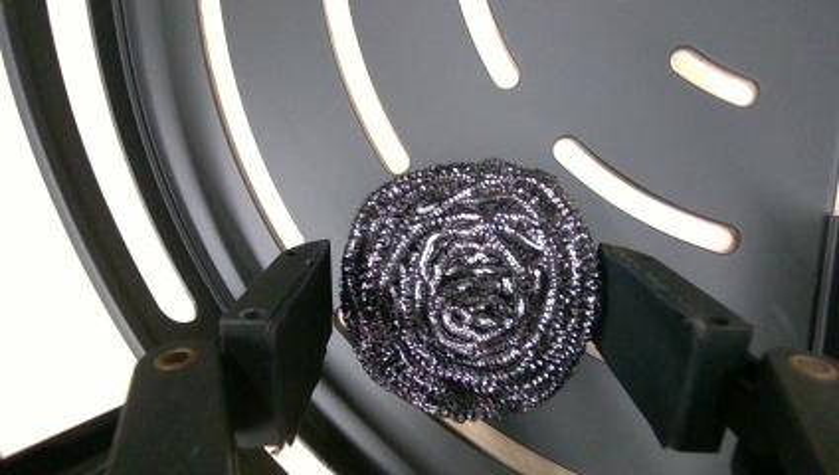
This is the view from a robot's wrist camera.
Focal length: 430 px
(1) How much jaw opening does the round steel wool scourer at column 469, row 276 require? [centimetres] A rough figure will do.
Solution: 5
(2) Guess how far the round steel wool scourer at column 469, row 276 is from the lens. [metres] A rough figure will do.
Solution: 0.08
